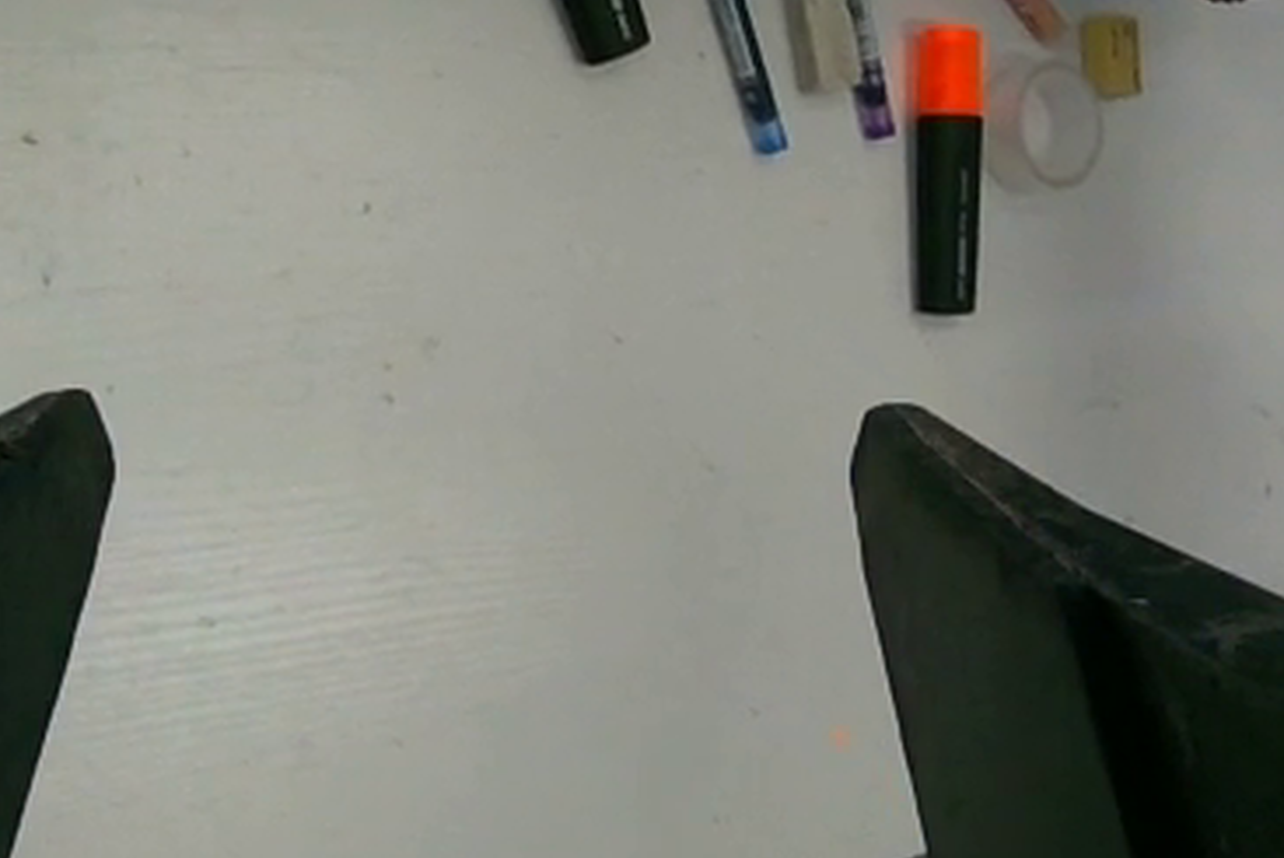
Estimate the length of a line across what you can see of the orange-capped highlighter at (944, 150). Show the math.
True size ~ 10.5 cm
Edge pixels: (944, 26), (944, 313)
Apparent size = 313 - 26 = 287 px
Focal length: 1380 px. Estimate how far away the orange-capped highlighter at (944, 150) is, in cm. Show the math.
Depth = focal length * true size / apparent size = 1380 * 10.5 / 287 = 50.5 cm
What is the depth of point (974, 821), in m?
0.111
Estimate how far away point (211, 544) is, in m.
0.375
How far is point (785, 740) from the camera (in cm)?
47.4
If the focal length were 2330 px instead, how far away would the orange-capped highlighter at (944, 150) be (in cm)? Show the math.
Depth = focal length * true size / apparent size = 2330 * 10.5 / 287 = 85.2 cm
